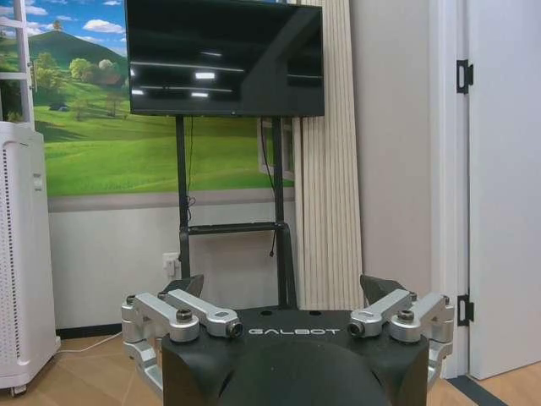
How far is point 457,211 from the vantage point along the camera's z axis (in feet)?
4.18

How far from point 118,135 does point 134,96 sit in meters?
0.34

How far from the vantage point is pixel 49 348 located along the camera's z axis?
144.2 centimetres

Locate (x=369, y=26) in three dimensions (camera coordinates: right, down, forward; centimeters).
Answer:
(53.4, -92.6, 169.3)

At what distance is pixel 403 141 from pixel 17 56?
192.9 cm

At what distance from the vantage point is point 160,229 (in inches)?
71.60

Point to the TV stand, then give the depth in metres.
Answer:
(229, 229), 1.608 metres

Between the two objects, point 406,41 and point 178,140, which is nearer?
point 406,41

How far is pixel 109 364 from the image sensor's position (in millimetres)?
1496

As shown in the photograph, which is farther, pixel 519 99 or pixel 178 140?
pixel 178 140

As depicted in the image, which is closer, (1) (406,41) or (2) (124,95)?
(1) (406,41)

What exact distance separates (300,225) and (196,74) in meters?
0.94

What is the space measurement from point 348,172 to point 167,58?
3.575ft

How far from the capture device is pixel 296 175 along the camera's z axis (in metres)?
1.82

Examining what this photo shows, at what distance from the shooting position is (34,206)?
4.448ft

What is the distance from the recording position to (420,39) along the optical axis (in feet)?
4.40

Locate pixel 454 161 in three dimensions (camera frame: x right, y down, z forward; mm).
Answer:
(722, -169, 1262)

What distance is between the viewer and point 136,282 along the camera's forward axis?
181.3cm
